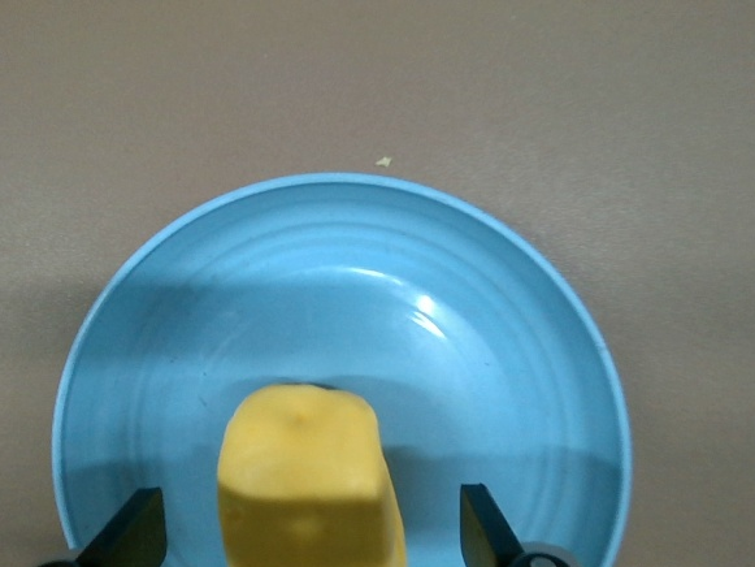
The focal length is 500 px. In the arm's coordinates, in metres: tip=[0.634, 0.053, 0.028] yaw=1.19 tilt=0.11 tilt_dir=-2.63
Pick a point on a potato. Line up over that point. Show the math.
Potato: pixel (312, 507)
Going straight down, the gripper lands at: (312, 497)
Offset right in the picture ≈ 0.003 m
Offset up in the picture ≈ 0.004 m
Picture right, in the arm's axes = (cos(yaw), sin(yaw)) = (cos(1.19), sin(1.19)) = (0.372, 0.928)
Picture up, in the arm's axes = (-sin(yaw), cos(yaw)) = (-0.928, 0.372)
Move = offset right × picture right + offset up × picture up = 0.003 × (0.372, 0.928) + 0.004 × (-0.928, 0.372) = (-0.003, 0.004) m
Target = tip + move = (0.634, 0.053) + (-0.003, 0.004) = (0.631, 0.057) m
Distance to move = √((-0.003)² + 0.004²) = 0.005 m
Lined up to begin with (within 0.02 m)? 0.005 < 0.02, so yes
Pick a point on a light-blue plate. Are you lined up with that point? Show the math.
Light-blue plate: pixel (473, 314)
Going straight down, the gripper lands at: (312, 497)
Offset right in the picture ≈ 0.056 m
Offset up in the picture ≈ 0.058 m
Picture right, in the arm's axes = (cos(yaw), sin(yaw)) = (cos(1.19), sin(1.19)) = (0.372, 0.928)
Picture up, in the arm's axes = (-sin(yaw), cos(yaw)) = (-0.928, 0.372)
Move = offset right × picture right + offset up × picture up = 0.056 × (0.372, 0.928) + 0.058 × (-0.928, 0.372) = (-0.033, 0.074) m
Target = tip + move = (0.634, 0.053) + (-0.033, 0.074) = (0.601, 0.127) m
Distance to move = √((-0.033)² + 0.074²) = 0.081 m
Lined up (within 0.02 m)? 0.081 ≥ 0.02, so no
